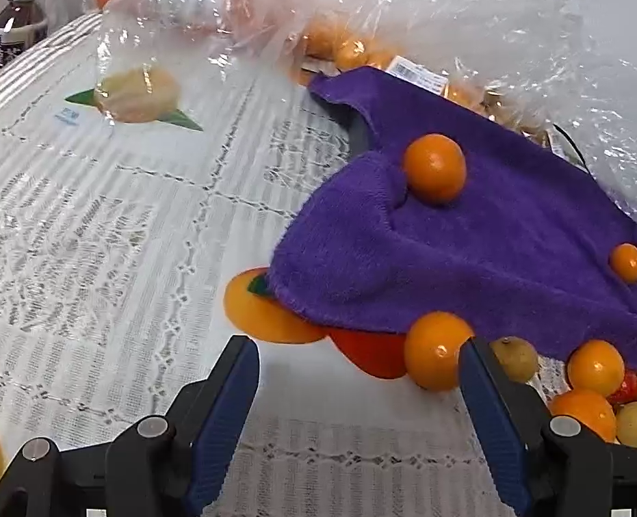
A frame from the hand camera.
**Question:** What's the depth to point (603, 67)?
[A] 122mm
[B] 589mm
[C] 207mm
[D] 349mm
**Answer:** D

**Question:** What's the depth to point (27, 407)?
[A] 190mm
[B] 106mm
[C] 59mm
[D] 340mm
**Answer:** B

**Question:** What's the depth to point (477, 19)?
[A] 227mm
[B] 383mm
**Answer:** B

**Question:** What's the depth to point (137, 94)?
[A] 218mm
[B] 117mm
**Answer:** A

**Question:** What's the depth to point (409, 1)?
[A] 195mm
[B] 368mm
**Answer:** B

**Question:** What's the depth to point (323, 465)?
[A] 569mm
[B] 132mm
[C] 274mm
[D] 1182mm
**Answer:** B

